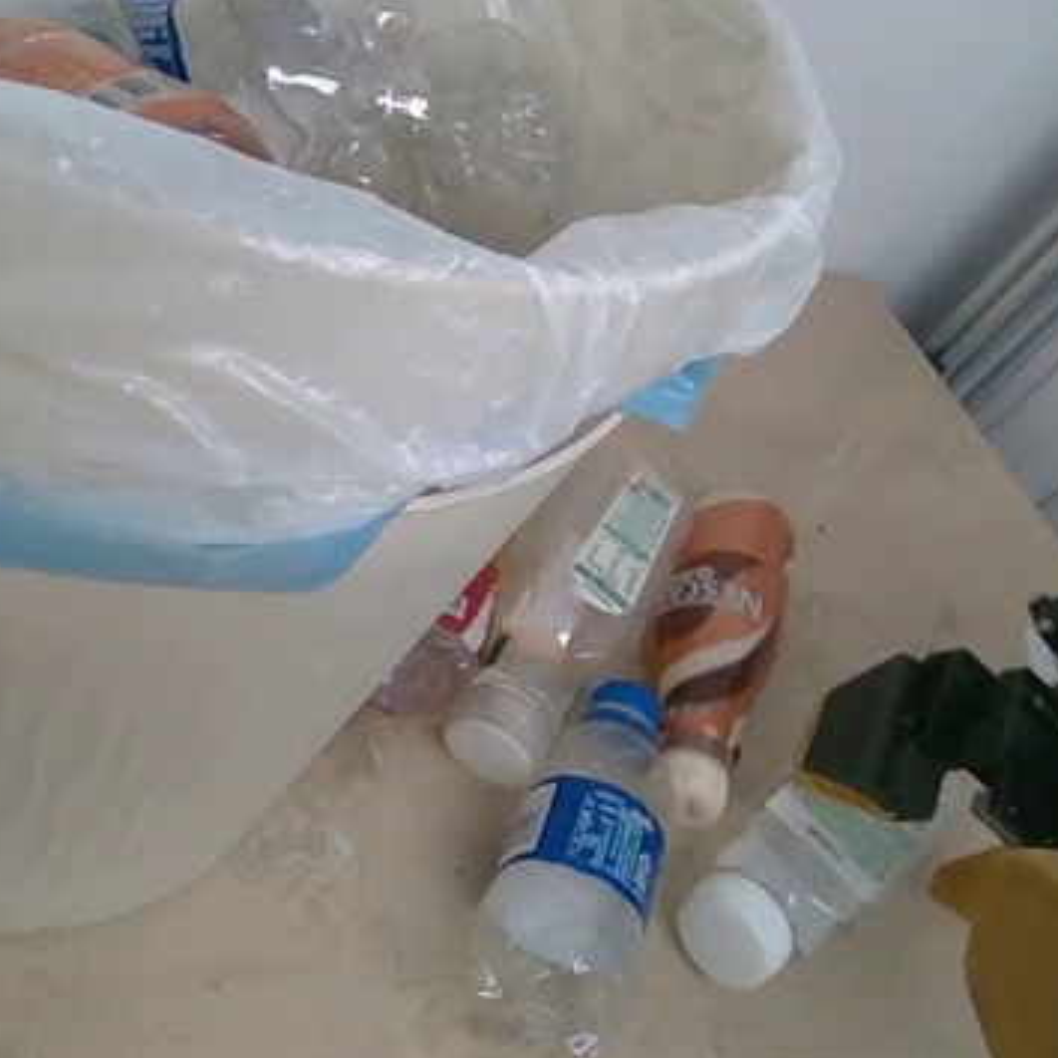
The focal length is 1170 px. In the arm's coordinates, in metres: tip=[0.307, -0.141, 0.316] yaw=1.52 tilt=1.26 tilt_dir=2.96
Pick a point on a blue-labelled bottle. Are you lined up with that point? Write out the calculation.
Blue-labelled bottle: at (578, 871)
Going straight down, the gripper lands: below the picture
Error right in the picture ≈ 0.170 m
Error up in the picture ≈ 0.147 m
Picture right, in the arm's axes = (cos(yaw), sin(yaw)) = (cos(1.52), sin(1.52)) = (0.051, 0.999)
Picture up, in the arm's axes = (-sin(yaw), cos(yaw)) = (-0.999, 0.051)
Move = error right × picture right + error up × picture up = 0.170 × (0.051, 0.999) + 0.147 × (-0.999, 0.051) = (-0.138, 0.177) m
Goal = tip + move = (0.307, -0.141) + (-0.138, 0.177) = (0.169, 0.036) m
Length of the move = √((-0.138)² + 0.177²) = 0.224 m
Lined up (within 0.02 m)? 0.224 ≥ 0.02, so no
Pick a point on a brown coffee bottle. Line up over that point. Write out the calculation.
Brown coffee bottle: at (721, 632)
Going straight down, the gripper lands: below the picture
Error right in the picture ≈ 0.245 m
Error up in the picture ≈ 0.261 m
Picture right, in the arm's axes = (cos(yaw), sin(yaw)) = (cos(1.52), sin(1.52)) = (0.051, 0.999)
Picture up, in the arm's axes = (-sin(yaw), cos(yaw)) = (-0.999, 0.051)
Move = error right × picture right + error up × picture up = 0.245 × (0.051, 0.999) + 0.261 × (-0.999, 0.051) = (-0.248, 0.258) m
Goal = tip + move = (0.307, -0.141) + (-0.248, 0.258) = (0.059, 0.117) m
Length of the move = √((-0.248)² + 0.258²) = 0.358 m
Already lined up (within 0.02 m)? 0.358 ≥ 0.02, so no
